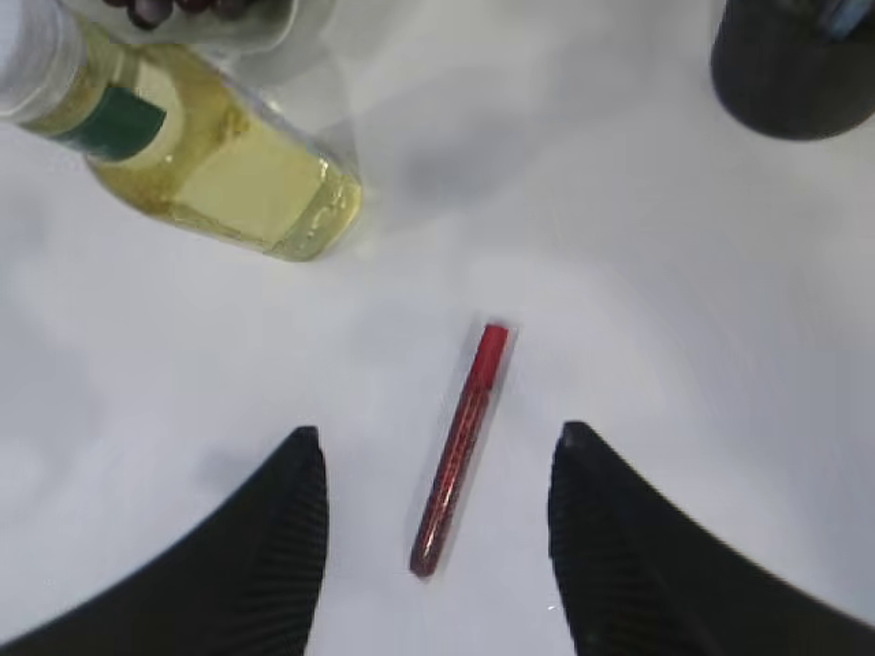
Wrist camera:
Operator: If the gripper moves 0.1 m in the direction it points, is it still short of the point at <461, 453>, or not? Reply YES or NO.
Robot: YES
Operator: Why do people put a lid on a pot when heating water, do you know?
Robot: A lid traps heat and steam, so the water boils faster.
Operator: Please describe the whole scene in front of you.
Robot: I'm looking down at a white surface where a slim, dark red object with a brighter red end lies between my open gripper fingers. A clear bottle of pale yellow liquid stands at the upper left, beside part of a light bowl holding dark round items. A black object is partly visible at the upper right.
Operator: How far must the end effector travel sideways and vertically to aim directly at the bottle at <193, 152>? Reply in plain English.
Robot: To face the bottle at <193, 152> head-on, the hand should translate 0.085 m left and 0.021 m up.
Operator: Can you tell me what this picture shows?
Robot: It shows my two dark gripper fingers over a white surface, with a thin red stick-like object between them and a few other items near the top edge.
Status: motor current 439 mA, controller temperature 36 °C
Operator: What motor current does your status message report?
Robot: The reported motor current is 439 mA.
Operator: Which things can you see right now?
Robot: I can see a slim red stick-like object, a bottle of yellow liquid, part of a bowl with dark round items, a black object and my gripper fingers.
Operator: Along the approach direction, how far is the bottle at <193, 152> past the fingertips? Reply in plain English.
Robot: The remaining forward travel before the fingers are even with the bottle at <193, 152> is 0.151 m.
